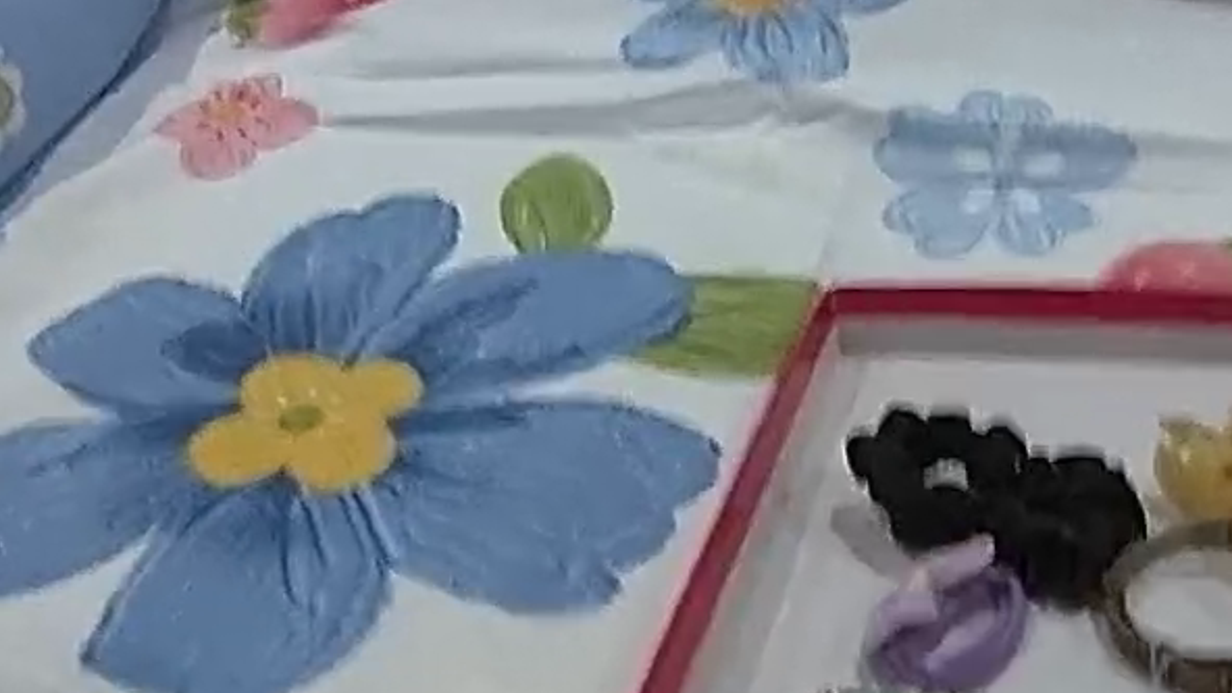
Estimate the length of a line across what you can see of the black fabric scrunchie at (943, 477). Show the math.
Real span ~ 8.4 cm
Edges: (848, 453), (1126, 548)
Span in pixels = sqrt((1126 - 848)**2 + (548 - 453)**2) = 294 px
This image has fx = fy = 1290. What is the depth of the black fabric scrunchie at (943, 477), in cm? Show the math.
Distance from the camera = focal length * real span / span in pixels = 1290 * 8.4 / 294 = 36.9 cm
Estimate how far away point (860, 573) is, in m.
0.360
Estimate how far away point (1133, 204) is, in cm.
51.5
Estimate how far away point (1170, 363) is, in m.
0.435
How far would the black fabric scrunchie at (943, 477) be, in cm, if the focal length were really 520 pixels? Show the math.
Distance from the camera = focal length * real span / span in pixels = 520 * 8.4 / 294 = 14.9 cm
